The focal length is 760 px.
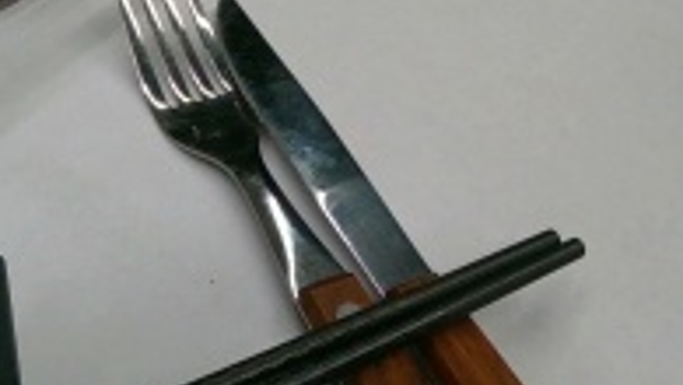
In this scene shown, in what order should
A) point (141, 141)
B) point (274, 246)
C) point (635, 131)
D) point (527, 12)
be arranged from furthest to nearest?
point (527, 12) → point (635, 131) → point (141, 141) → point (274, 246)

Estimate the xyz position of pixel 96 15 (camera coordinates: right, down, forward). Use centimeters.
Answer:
(-6.9, -4.9, 21.4)

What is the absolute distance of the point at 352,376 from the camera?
140 mm

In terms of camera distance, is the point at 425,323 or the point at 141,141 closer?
the point at 425,323

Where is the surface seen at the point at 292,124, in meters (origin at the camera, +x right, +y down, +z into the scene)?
(-0.012, -0.016, 0.187)

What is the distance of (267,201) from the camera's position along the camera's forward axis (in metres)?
0.171

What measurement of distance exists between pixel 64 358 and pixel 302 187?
6.5 centimetres

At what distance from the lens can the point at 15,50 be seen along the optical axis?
19.9 cm

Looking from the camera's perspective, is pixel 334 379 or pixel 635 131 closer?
pixel 334 379

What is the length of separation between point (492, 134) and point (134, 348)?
0.356ft

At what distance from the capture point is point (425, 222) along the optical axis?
0.180 meters

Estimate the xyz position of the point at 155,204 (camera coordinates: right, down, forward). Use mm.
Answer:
(-42, 3, 172)

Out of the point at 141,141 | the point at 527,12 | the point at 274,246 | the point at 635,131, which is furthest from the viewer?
the point at 527,12

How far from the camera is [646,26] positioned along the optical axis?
0.250 metres

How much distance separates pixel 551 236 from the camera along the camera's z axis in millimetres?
159

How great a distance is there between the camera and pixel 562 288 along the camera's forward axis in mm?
172

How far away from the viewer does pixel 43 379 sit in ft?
0.458

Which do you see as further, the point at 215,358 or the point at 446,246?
the point at 446,246

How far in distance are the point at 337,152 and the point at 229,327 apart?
0.170 ft

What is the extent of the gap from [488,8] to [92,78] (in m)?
0.124

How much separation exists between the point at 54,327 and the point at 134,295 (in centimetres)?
1.7

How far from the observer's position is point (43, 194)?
0.555 feet
